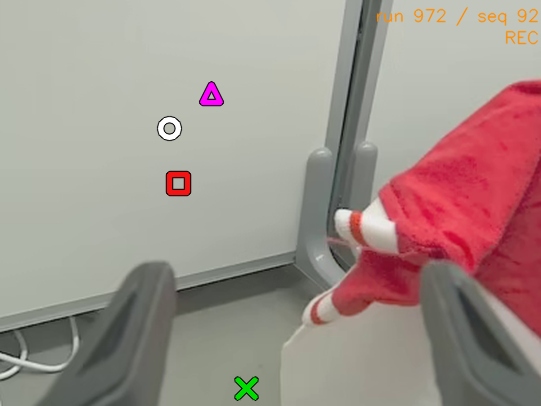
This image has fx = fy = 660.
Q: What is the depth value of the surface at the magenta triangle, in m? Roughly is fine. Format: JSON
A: {"answer_m": 0.78}
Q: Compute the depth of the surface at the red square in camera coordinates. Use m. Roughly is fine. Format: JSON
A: {"answer_m": 0.81}
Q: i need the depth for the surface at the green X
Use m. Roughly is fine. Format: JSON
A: {"answer_m": 0.81}
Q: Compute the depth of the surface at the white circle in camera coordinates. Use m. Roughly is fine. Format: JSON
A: {"answer_m": 0.78}
